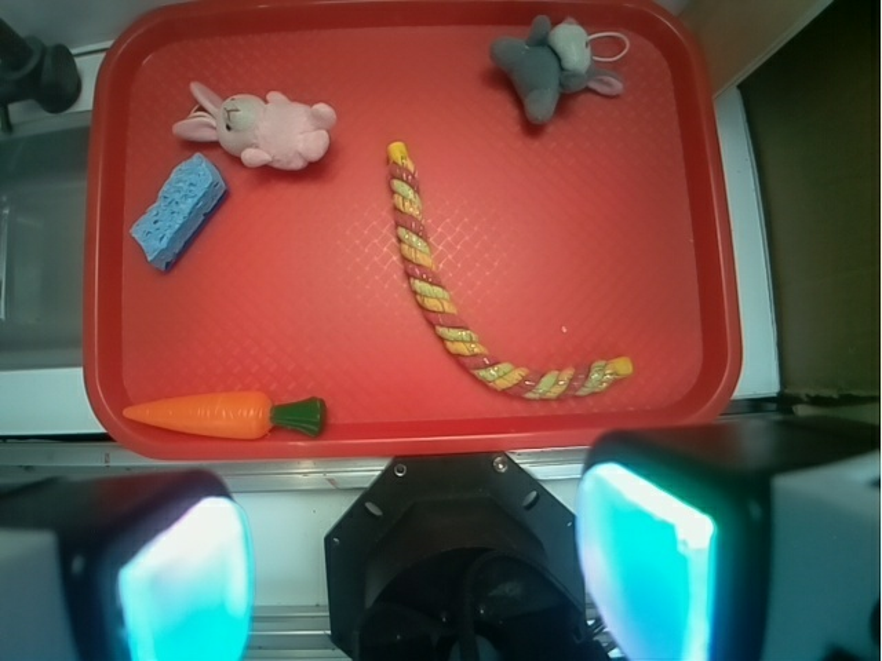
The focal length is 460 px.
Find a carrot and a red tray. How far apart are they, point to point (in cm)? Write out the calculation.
Carrot: at (219, 415), depth ~ 25.0 cm
Red tray: at (620, 193), depth ~ 28.6 cm
Difference across the image ~ 27.6 cm
Depth difference = 28.6 - 25.0 = 3.6 cm
Straight-line distance = sqrt(difference across the image**2 + depth difference**2) = sqrt(27.6**2 + 3.6**2) = 27.8 cm
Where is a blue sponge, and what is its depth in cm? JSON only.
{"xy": [178, 211], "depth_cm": 26.8}
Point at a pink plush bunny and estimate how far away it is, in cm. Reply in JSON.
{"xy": [255, 128], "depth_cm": 27.3}
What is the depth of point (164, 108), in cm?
28.9
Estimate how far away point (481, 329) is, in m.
0.28
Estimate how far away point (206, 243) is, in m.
0.28
